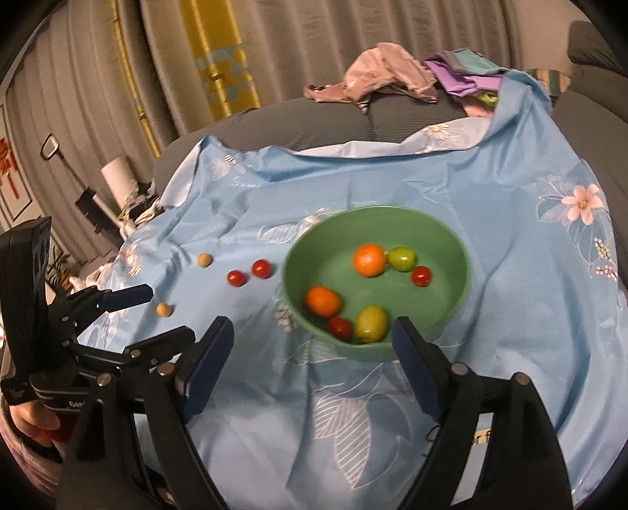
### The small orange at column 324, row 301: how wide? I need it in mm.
Approximately 43 millimeters.

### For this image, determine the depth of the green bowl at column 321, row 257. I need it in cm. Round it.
Approximately 33 centimeters.

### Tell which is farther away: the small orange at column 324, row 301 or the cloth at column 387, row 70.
The cloth.

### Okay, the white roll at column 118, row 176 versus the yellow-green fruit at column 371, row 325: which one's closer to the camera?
The yellow-green fruit.

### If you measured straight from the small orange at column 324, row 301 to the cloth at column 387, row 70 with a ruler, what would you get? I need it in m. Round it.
Approximately 0.58 meters.

